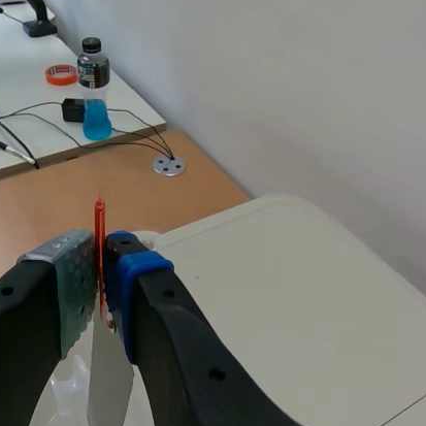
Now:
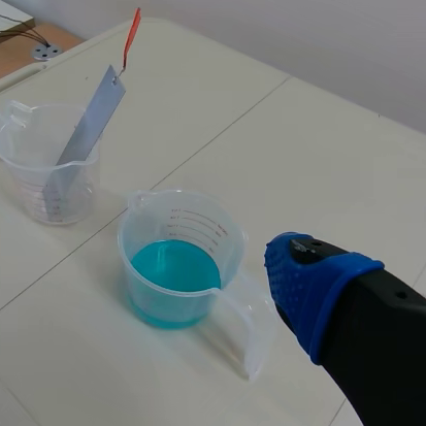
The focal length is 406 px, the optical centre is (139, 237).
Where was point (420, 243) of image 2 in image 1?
out of view
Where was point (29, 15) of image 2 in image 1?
[162, 119]
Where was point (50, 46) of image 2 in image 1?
[174, 160]
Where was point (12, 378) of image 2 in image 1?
out of view
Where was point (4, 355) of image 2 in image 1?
out of view
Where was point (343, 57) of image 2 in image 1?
out of view
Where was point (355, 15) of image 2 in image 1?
out of view
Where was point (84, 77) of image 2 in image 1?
[196, 271]
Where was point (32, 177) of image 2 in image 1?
out of view
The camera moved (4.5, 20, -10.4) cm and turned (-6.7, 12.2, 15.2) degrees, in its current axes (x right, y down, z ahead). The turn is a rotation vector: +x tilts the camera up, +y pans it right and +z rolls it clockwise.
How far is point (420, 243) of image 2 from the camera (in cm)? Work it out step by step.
In image 1: out of view, so can't triangulate
Depth ≈ 40.6 cm
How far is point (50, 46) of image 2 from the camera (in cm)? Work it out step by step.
In image 1: (174, 160)
Lens distortion: small
Corrected for the turn = (174, 160) rotated by (6.7, -12.2, -15.2) degrees = (59, 114)
Disparity in y = 114 - 46 = 68 px
Pixels from centre = 114 - 237 = -123 px
Depth = (focal length · move down - pixels from centre · move ahead) / disparity = (406 · 20 - (-123) · (-10.4)) / 68 = (8120 - 1279.2) / 68 = 6840.8 / 68 = 100.6 cm
